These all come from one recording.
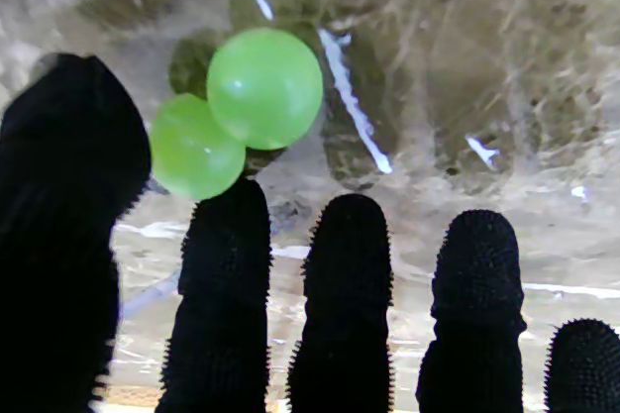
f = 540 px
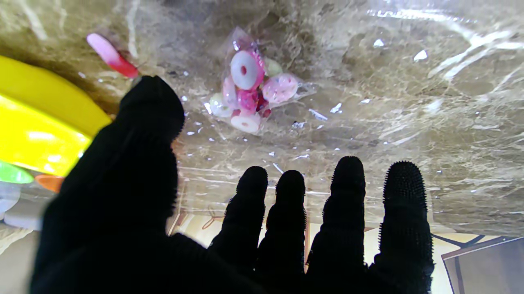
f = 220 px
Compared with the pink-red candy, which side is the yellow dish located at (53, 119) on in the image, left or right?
left

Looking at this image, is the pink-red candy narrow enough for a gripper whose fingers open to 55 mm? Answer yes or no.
yes

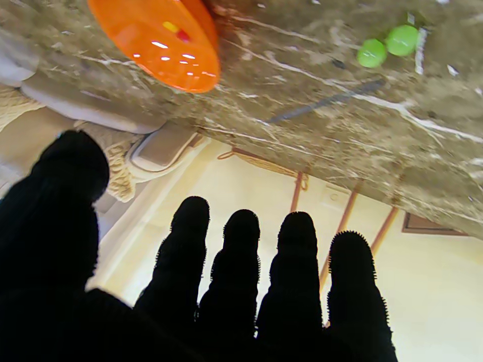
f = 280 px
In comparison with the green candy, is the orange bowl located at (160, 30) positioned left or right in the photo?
left

